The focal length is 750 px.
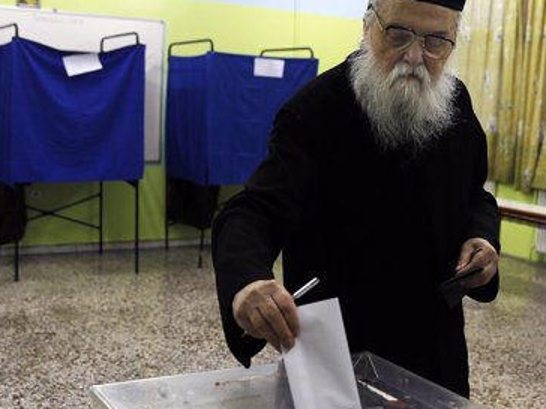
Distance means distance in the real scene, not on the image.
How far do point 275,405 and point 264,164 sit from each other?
1.56 feet

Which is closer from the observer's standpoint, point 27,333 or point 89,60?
point 27,333

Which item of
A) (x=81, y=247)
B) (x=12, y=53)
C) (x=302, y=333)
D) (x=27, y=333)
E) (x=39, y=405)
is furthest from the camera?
(x=81, y=247)

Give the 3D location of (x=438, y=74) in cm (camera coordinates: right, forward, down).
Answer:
(32, 142, -25)

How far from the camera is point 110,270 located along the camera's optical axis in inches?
219

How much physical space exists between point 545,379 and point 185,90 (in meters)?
3.58

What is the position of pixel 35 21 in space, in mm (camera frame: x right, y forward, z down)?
(-1828, 5781, -1407)

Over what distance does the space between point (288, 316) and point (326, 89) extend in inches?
22.1

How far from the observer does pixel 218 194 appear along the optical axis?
6543 millimetres

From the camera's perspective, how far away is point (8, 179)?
4968 millimetres

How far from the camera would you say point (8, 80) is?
16.1 ft

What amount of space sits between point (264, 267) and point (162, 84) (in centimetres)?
537

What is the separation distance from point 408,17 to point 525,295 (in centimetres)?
434

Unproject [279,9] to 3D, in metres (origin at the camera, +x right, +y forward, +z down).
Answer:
(0.06, 6.88, -1.79)

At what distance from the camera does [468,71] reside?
23.0 ft

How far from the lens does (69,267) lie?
18.4 ft

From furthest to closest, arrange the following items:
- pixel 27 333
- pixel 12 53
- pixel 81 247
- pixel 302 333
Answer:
pixel 81 247 > pixel 12 53 > pixel 27 333 > pixel 302 333

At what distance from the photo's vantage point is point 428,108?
4.63 feet

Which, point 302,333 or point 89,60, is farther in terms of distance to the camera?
point 89,60

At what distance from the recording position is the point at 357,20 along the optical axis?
733cm

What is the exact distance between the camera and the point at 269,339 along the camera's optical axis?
42.0 inches

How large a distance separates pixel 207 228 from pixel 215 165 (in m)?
0.91

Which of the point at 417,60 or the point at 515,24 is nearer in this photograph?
the point at 417,60
